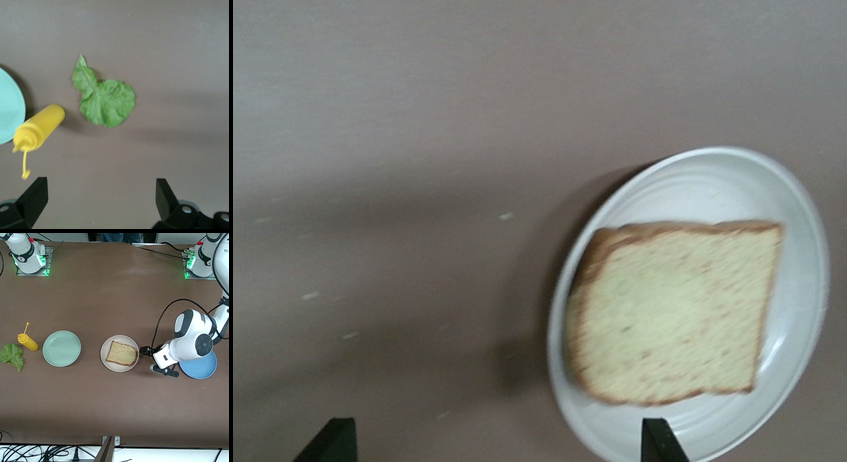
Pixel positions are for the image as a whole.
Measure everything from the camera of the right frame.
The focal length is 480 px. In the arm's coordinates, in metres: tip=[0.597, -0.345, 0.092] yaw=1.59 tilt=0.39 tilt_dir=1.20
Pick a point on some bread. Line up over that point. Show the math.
Bread: at (677, 309)
Where the gripper would land: (443, 321)
Error right in the image ≈ 0.147 m
Error up in the image ≈ -0.015 m (as if seen from straight overhead; perspective puts the point's pixel above the landing spot)
Image right, in the arm's axes = (cos(yaw), sin(yaw)) = (cos(1.59), sin(1.59)) = (-0.019, 1.000)
Image up, in the arm's axes = (-sin(yaw), cos(yaw)) = (-1.000, -0.019)
Move = error right * image right + error up * image up = 0.147 * (-0.019, 1.000) + (-0.015) * (-1.000, -0.019) = (0.012, 0.147) m
Target = tip + move = (0.597, -0.345) + (0.012, 0.147) = (0.609, -0.198) m
Length of the move = sqrt(0.012^2 + 0.147^2) = 0.147 m
Lined up before moving (within 0.02 m)? 0.147 >= 0.02, so no
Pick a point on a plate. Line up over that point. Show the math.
Plate: at (806, 315)
Where the gripper would land: (443, 321)
Error right in the image ≈ 0.251 m
Error up in the image ≈ -0.032 m
Image right, in the arm's axes = (cos(yaw), sin(yaw)) = (cos(1.59), sin(1.59)) = (-0.019, 1.000)
Image up, in the arm's axes = (-sin(yaw), cos(yaw)) = (-1.000, -0.019)
Move = error right * image right + error up * image up = 0.251 * (-0.019, 1.000) + (-0.032) * (-1.000, -0.019) = (0.027, 0.252) m
Target = tip + move = (0.597, -0.345) + (0.027, 0.252) = (0.624, -0.093) m
Length of the move = sqrt(0.027^2 + 0.252^2) = 0.253 m
Lined up before moving (within 0.02 m)? 0.253 >= 0.02, so no
